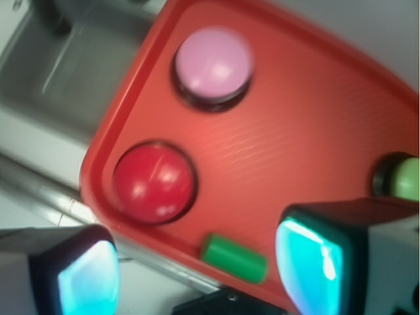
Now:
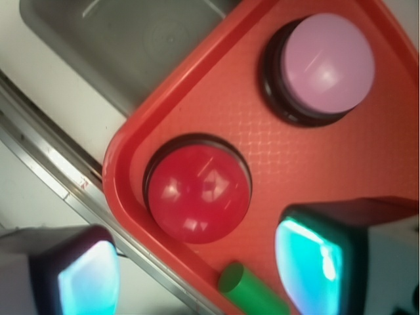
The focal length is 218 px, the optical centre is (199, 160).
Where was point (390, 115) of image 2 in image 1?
[288, 79]
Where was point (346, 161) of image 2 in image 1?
[266, 125]
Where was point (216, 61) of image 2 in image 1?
[141, 88]
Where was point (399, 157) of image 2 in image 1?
[311, 107]
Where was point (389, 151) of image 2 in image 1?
[300, 105]
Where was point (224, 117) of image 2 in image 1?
[159, 125]
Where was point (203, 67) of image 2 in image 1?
[132, 96]
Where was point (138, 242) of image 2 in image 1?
[125, 241]
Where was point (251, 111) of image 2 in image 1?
[178, 114]
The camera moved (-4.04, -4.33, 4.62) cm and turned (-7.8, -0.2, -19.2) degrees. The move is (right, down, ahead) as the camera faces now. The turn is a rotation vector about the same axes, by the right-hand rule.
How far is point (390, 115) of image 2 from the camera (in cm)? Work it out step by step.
In image 1: (288, 79)
Lens distortion: too large to triangulate
Depth ≈ 18.0 cm
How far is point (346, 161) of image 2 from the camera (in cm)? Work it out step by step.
In image 1: (266, 125)
Lens distortion: too large to triangulate
Depth ≈ 18.2 cm
